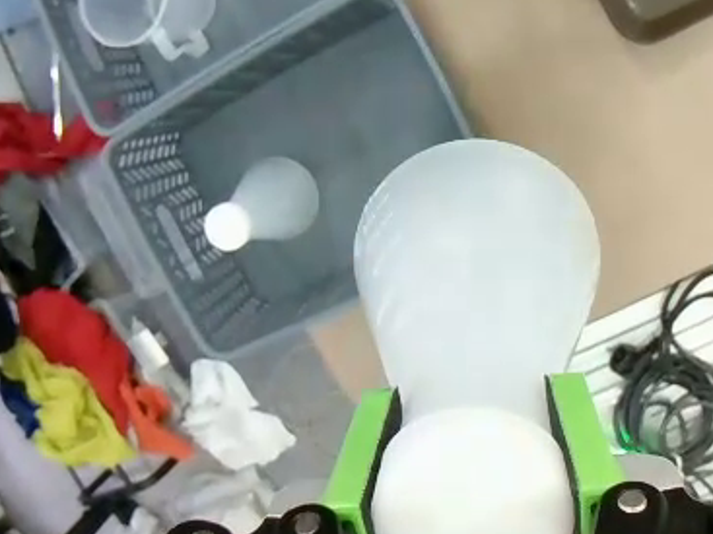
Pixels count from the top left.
> Find the distance between the spot at pixel (x=35, y=39) and the spot at pixel (x=519, y=41). Report lengths in m.
1.65 m
> Which lies at the greater depth: the spot at pixel (x=519, y=41) or the spot at pixel (x=32, y=391)?
The spot at pixel (x=32, y=391)
> Measure how far the spot at pixel (x=32, y=391) and the spot at pixel (x=117, y=402) are from each other. Report lengths in m.
0.28 m
> how far is it the spot at pixel (x=234, y=383) to the spot at pixel (x=101, y=317)
Report lengths in m.
0.38 m
> How far back from the lens is the spot at pixel (x=661, y=280)? Report lengths in m.
0.64 m
